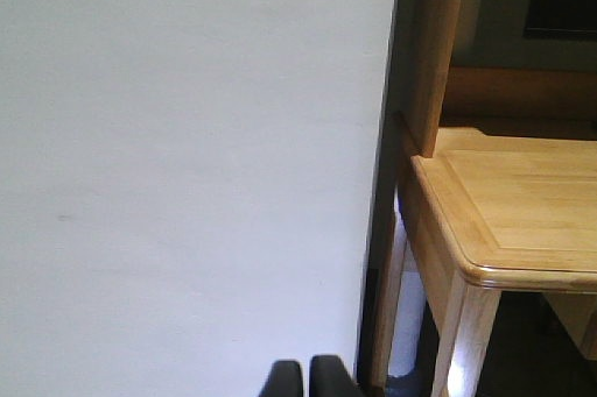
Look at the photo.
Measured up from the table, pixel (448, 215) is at 0 centimeters.
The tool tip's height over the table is 21 centimeters.
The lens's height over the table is 30 centimeters.
